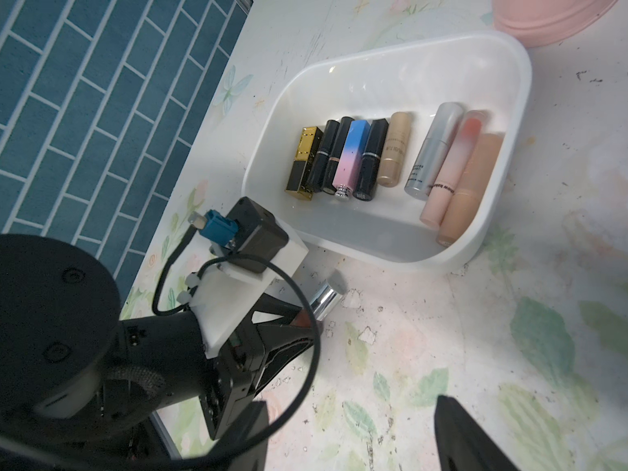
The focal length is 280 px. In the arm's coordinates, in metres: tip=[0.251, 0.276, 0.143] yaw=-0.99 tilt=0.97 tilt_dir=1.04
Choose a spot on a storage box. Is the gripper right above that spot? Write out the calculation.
Storage box: pixel (512, 127)
Where the gripper would land: (446, 388)
Gap right in the picture ~ 0.071 m
Gap up in the picture ~ 0.136 m
Picture right, in the arm's axes = (cos(yaw), sin(yaw)) = (cos(-0.99), sin(-0.99)) = (0.549, -0.836)
Picture up, in the arm's axes = (-sin(yaw), cos(yaw)) = (0.836, 0.549)
Move = gap right * picture right + gap up * picture up = 0.071 * (0.549, -0.836) + 0.136 * (0.836, 0.549) = (0.153, 0.015) m
Goal = tip + move = (0.251, 0.276) + (0.153, 0.015) = (0.404, 0.291) m
Distance to move = sqrt(0.153**2 + 0.015**2) = 0.154 m
Lined up (within 0.02 m)? 0.154 >= 0.02, so no
